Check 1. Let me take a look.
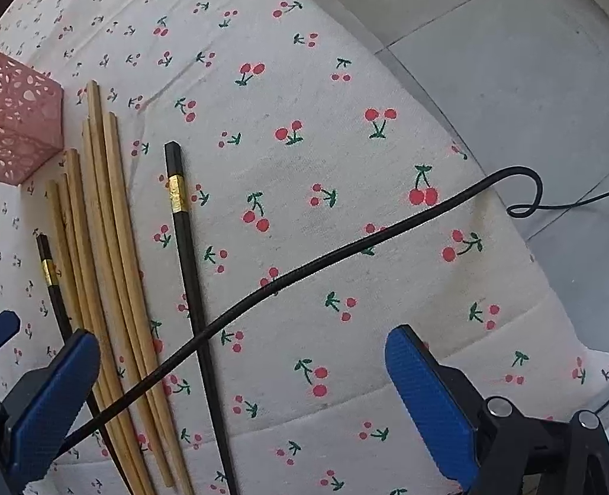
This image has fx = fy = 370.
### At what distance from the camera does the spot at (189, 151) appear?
19 centimeters.

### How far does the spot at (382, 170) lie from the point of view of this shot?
15 centimeters.

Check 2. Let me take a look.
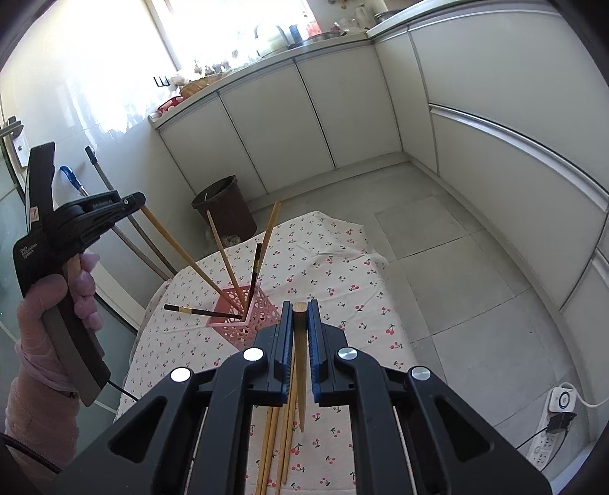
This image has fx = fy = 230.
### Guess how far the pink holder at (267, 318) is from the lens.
35 centimeters.

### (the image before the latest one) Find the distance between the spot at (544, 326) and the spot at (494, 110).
35 centimeters.

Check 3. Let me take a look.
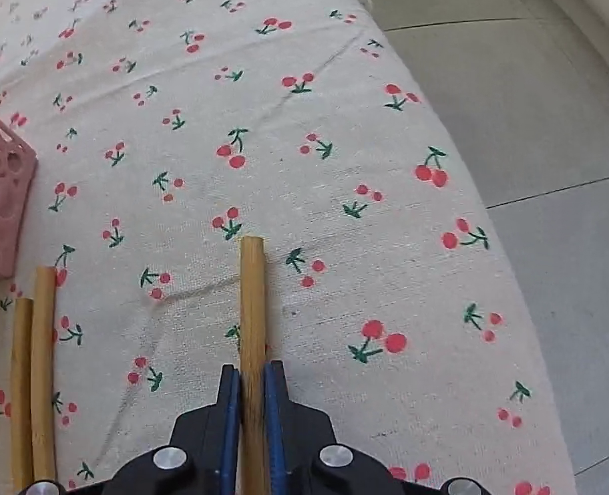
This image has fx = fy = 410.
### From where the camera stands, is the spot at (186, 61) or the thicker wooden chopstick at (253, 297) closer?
The thicker wooden chopstick at (253, 297).

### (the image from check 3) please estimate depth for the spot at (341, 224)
14 centimeters.

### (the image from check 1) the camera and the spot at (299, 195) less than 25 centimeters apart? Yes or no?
Yes.

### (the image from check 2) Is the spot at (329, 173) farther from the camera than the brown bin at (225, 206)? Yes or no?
Yes.

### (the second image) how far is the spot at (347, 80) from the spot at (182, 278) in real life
112 centimeters.

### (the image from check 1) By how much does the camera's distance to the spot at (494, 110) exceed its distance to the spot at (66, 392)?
31 centimeters.

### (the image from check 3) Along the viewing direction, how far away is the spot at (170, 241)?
15 centimeters.

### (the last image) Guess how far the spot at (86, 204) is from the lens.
16 centimeters.

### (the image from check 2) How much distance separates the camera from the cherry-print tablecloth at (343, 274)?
43 centimeters.

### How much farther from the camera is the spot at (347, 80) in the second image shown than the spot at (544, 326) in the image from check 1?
78 centimeters.

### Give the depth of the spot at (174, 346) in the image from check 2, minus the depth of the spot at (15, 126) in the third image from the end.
27 centimeters.

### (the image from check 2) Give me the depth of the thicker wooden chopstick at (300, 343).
12 centimeters.

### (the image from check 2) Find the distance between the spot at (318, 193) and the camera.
129 centimeters.

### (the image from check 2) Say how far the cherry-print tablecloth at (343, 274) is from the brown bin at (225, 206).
78 centimeters.

